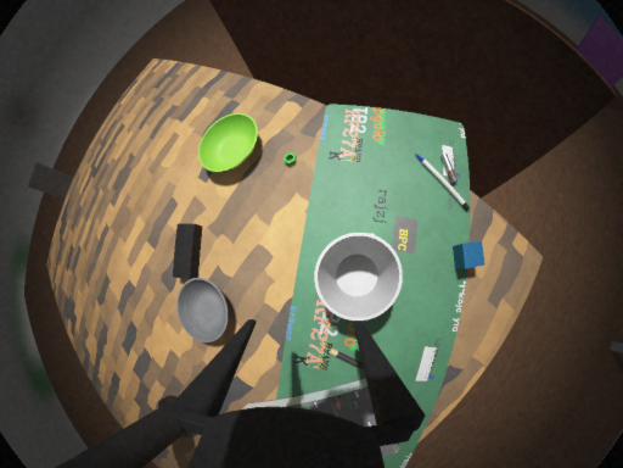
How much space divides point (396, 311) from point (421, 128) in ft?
0.883

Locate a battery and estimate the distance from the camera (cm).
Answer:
(449, 168), 27.3 cm

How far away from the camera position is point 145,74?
0.490 m

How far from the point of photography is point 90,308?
14.76 inches

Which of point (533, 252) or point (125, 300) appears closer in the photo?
point (533, 252)

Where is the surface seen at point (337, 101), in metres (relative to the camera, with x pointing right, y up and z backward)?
(0.104, 0.526, -0.806)

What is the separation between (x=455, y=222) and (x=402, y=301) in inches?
5.13

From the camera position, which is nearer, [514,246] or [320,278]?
[320,278]

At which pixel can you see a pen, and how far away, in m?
(346, 358), 0.260 m

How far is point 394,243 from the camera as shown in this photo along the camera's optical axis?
28.2 centimetres

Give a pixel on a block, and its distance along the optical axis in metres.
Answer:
[469,255], 0.233 metres

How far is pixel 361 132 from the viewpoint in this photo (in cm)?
31.4

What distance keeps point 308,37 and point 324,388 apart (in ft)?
2.857

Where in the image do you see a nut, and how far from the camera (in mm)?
(290, 162), 317 mm

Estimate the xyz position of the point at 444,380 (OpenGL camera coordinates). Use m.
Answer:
(0.186, -0.205, -0.237)

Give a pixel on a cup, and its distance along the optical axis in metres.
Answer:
[358,276], 0.280 metres

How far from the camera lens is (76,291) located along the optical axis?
15.73 inches

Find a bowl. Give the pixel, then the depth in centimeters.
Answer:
[202,310], 31.0 centimeters

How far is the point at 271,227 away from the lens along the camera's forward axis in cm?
31.5

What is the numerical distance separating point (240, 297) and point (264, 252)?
0.245 feet

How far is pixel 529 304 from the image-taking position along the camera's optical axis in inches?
28.24

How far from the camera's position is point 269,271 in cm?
30.6

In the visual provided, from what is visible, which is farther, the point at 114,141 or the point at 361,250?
the point at 114,141
